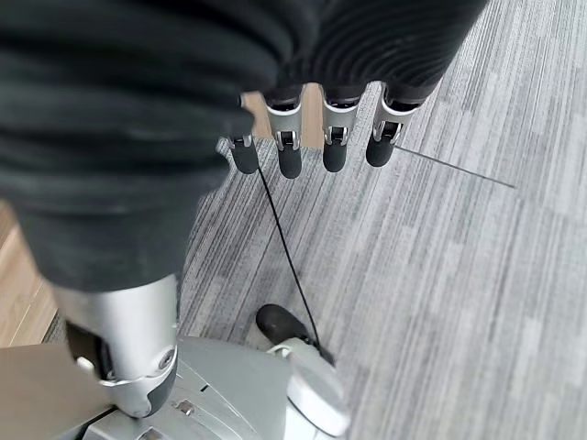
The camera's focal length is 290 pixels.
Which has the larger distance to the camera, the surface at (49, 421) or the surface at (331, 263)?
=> the surface at (331, 263)
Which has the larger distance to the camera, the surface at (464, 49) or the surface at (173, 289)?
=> the surface at (464, 49)
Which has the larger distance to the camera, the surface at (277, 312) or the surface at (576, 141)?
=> the surface at (576, 141)
